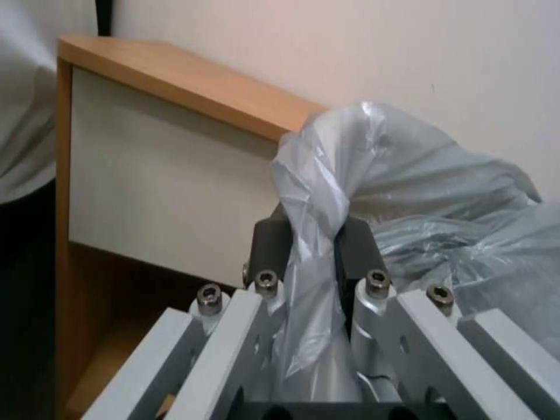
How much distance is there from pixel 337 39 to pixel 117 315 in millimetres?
590

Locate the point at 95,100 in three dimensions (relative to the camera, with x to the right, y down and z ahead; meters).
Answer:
(-0.174, -0.078, 0.267)

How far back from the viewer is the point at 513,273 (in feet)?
0.477

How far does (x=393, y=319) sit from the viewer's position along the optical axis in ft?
0.279

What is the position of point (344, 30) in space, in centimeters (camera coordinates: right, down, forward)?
(13.1, -27.5, 58.0)

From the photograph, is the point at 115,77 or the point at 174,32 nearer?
the point at 115,77

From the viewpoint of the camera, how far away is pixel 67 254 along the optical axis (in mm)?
320

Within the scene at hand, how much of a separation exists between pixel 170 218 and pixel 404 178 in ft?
0.821

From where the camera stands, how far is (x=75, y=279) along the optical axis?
345mm

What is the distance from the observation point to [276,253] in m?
0.112

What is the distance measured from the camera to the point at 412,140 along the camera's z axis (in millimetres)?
138

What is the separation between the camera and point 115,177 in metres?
0.293

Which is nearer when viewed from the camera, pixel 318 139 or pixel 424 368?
pixel 424 368

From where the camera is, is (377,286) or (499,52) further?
(499,52)

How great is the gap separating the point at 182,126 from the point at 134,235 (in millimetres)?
113

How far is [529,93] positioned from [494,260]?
2.318 ft

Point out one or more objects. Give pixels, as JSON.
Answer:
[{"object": "film", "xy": [326, 175]}]

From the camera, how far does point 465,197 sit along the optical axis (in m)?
0.147
